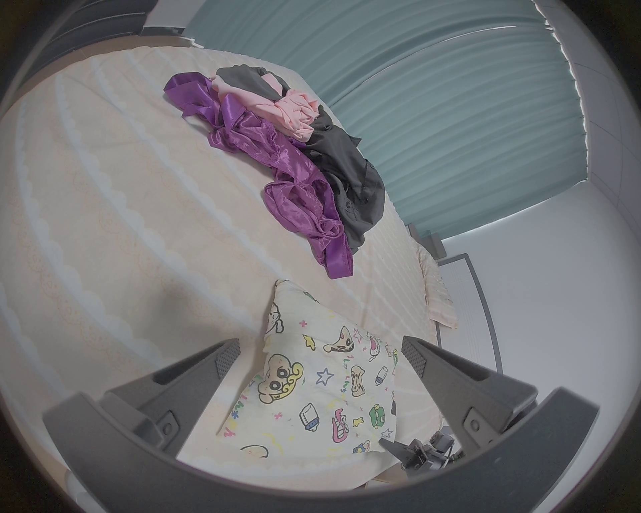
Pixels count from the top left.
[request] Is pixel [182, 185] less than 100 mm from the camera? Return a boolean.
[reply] False
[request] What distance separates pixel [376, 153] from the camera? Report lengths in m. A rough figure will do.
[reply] Pixel [376, 153] sits about 1.24 m away.
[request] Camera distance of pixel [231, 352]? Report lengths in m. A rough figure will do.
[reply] Depth: 0.08 m.
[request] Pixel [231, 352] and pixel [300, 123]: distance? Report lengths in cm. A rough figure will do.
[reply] Around 34 cm.
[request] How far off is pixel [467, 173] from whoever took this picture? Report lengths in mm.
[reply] Estimated at 1119 mm.
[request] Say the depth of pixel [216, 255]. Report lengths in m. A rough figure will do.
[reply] Approximately 0.16 m.
